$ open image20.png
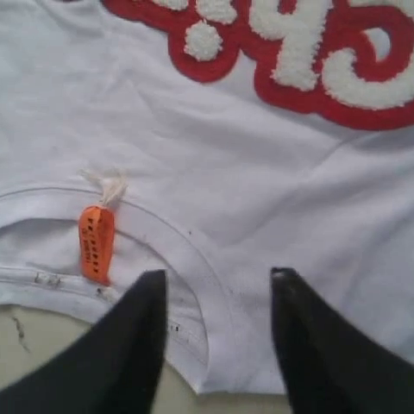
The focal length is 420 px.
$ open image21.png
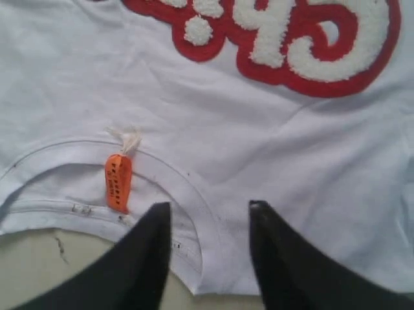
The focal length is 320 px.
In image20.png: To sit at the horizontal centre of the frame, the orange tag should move right.
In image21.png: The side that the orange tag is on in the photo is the left.
